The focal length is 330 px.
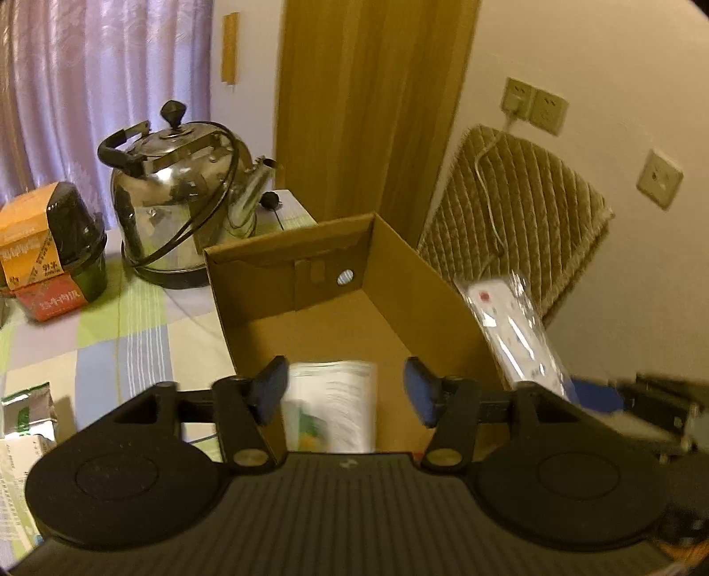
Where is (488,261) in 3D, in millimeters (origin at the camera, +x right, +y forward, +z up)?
(342, 760, 55)

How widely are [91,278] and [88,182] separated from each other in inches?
43.47

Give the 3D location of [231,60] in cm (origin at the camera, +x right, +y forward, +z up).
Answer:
(-32.4, 72.5, 61.8)

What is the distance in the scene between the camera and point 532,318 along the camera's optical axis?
0.641 feet

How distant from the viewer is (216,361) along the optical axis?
1.210 ft

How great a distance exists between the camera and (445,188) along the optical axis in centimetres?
82.5

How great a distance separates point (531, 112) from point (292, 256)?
645 mm

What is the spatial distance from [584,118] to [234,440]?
77.6cm

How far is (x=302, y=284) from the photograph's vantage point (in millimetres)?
414

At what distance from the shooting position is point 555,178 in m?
0.57

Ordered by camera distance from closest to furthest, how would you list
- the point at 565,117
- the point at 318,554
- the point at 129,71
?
the point at 318,554 → the point at 565,117 → the point at 129,71

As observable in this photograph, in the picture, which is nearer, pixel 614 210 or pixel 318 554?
pixel 318 554

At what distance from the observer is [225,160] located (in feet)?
1.25

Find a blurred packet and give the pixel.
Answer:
(333, 407)

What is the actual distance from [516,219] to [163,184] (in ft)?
2.26

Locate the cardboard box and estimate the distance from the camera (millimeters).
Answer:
(309, 283), 422 millimeters

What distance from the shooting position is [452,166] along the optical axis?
0.79 meters

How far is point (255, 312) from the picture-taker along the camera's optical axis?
408 millimetres

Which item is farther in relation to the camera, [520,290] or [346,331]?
[346,331]
